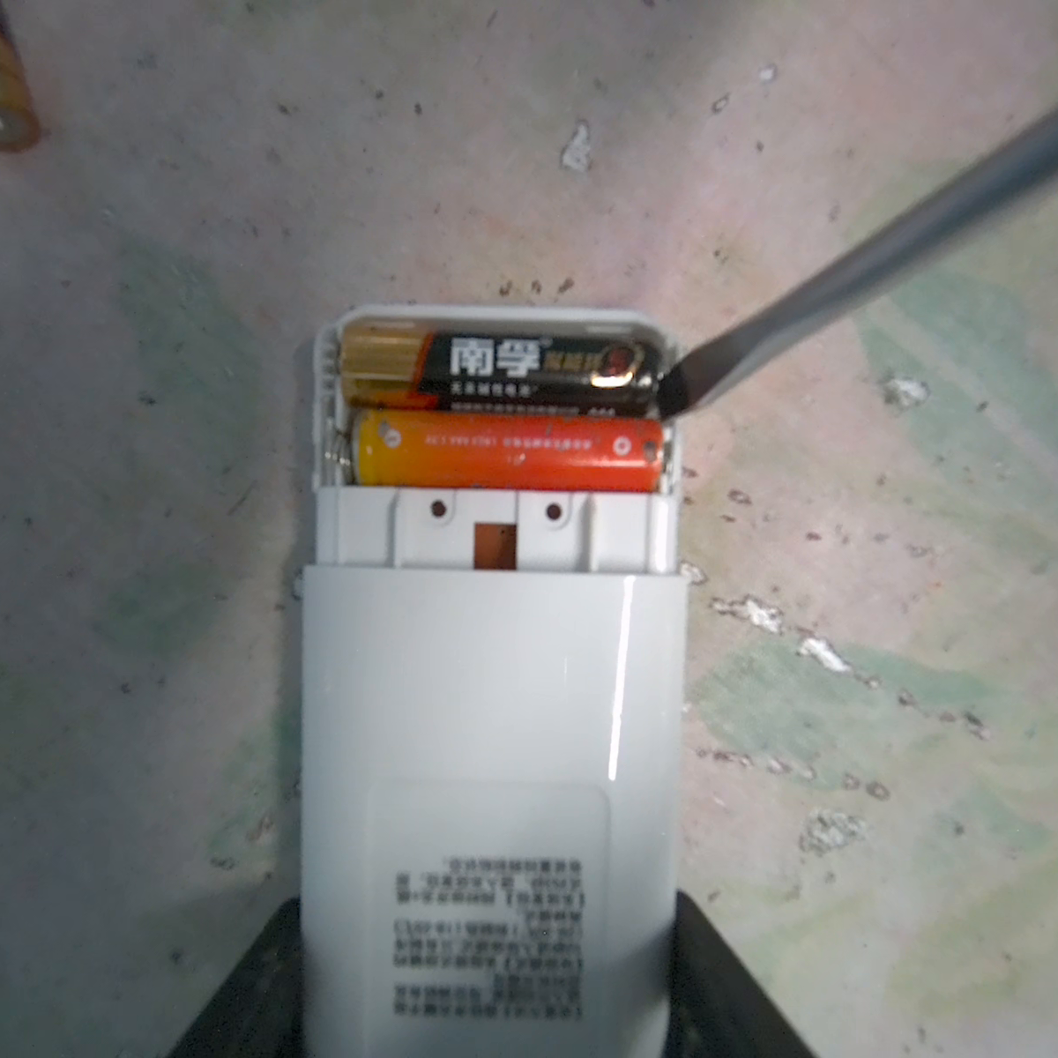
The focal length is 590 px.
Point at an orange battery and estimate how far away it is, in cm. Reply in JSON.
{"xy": [510, 451], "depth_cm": 8.1}
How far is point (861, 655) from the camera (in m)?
0.096
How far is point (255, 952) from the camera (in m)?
0.080
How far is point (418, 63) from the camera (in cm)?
9.3
